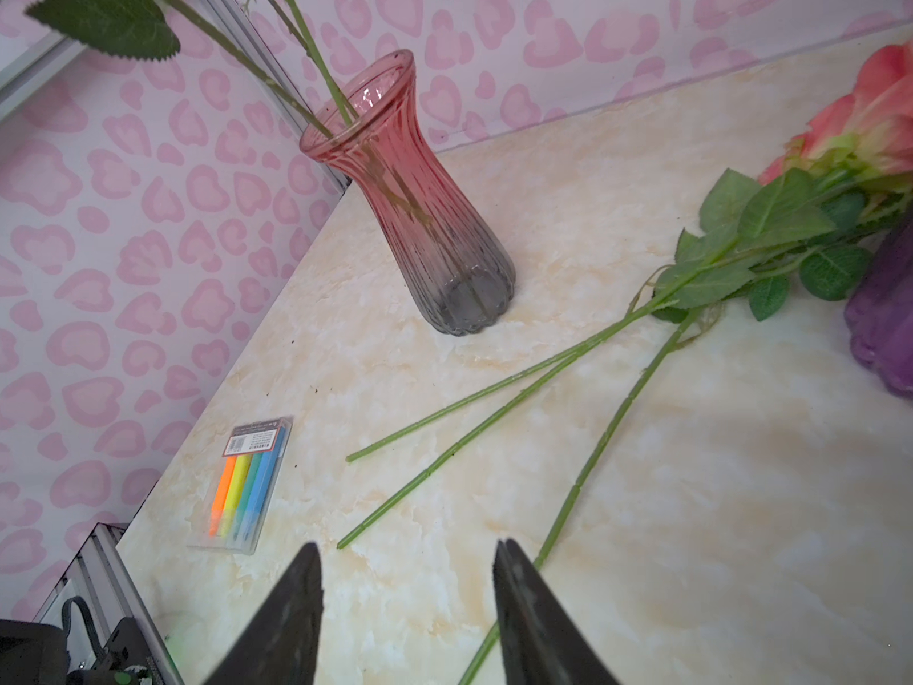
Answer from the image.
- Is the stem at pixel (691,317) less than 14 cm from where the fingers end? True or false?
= false
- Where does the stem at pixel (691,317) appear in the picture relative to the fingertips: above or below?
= above
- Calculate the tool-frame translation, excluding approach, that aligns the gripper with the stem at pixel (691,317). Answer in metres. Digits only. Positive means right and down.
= +0.209, +0.021
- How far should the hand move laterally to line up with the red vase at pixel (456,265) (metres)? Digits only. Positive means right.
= +0.048
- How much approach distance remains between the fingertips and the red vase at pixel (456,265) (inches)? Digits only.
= 10.3
